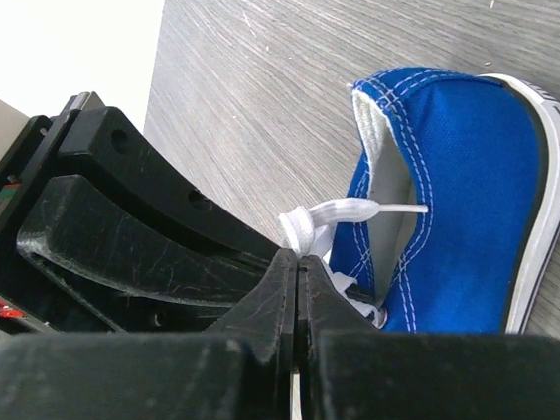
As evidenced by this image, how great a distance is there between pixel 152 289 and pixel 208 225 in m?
0.031

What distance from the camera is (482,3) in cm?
17.9

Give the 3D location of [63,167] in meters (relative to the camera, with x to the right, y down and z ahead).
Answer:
(-0.062, -0.012, 0.126)

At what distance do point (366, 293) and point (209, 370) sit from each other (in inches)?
5.79

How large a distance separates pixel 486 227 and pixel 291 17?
0.742ft

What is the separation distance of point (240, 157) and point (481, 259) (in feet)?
0.857

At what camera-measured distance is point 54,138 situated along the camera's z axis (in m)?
0.127

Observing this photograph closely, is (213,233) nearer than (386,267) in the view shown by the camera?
Yes

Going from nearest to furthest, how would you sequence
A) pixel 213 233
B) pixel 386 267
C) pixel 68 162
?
pixel 68 162 → pixel 213 233 → pixel 386 267

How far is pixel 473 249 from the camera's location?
0.148m

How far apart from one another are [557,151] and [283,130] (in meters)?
0.206

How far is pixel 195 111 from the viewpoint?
0.466 metres

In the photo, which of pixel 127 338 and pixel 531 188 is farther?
pixel 531 188

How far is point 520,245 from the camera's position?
0.457ft

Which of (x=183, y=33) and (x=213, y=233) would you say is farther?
(x=183, y=33)

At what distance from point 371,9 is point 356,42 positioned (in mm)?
19

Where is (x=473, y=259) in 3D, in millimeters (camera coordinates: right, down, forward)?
(69, 18, 149)

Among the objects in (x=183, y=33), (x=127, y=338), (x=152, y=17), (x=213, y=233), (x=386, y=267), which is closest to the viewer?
(x=127, y=338)

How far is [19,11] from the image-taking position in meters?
0.560

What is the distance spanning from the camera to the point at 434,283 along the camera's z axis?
164 mm

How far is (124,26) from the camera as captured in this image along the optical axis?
617mm

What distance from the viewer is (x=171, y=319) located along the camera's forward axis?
0.516 feet

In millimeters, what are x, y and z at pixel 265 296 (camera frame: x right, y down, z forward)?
(-3, 20, 100)
